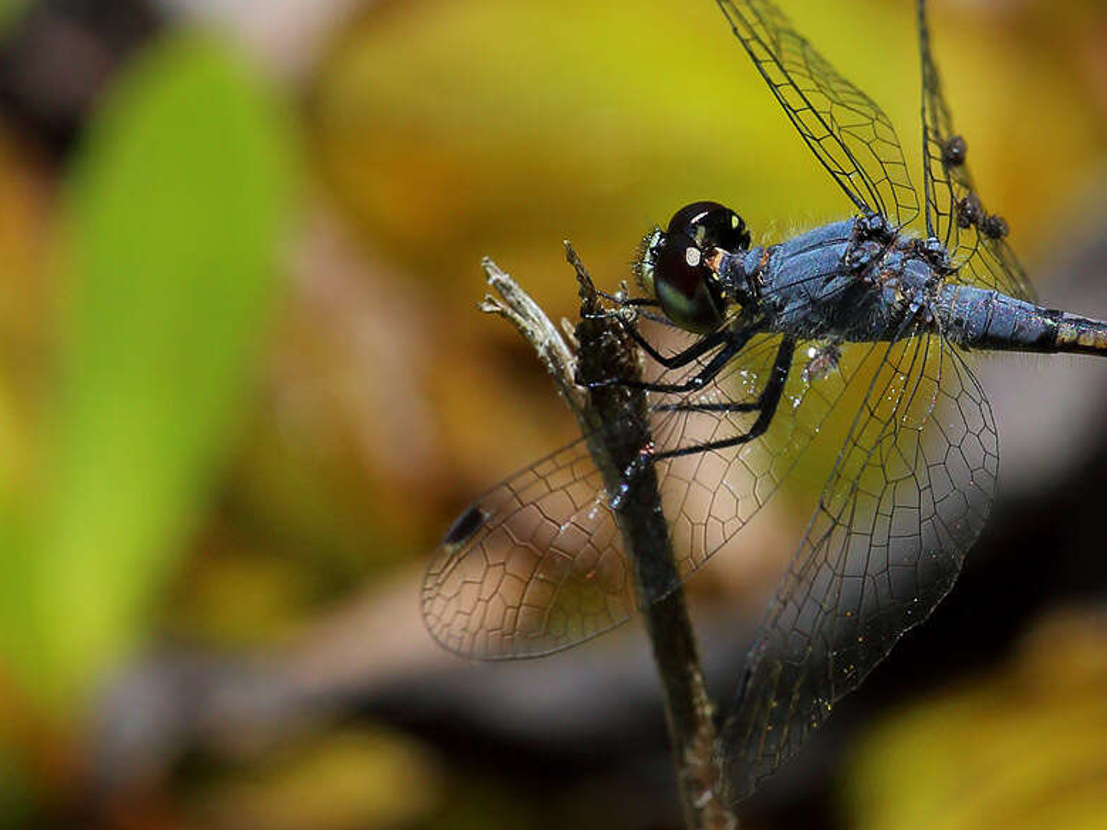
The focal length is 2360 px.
Find the distance between the green leaf at (x=155, y=334) and the camera. No need to be exact. 4 in
